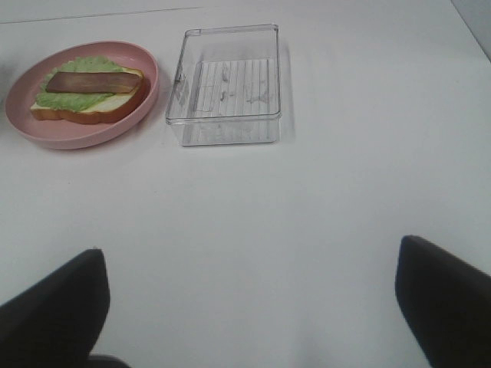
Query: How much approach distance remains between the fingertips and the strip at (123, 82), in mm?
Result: 419mm.
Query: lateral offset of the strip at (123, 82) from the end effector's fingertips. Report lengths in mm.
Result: 152mm left.
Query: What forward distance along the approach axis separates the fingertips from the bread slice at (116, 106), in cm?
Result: 38.6cm.
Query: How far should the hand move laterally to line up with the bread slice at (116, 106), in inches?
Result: 6.1in left.
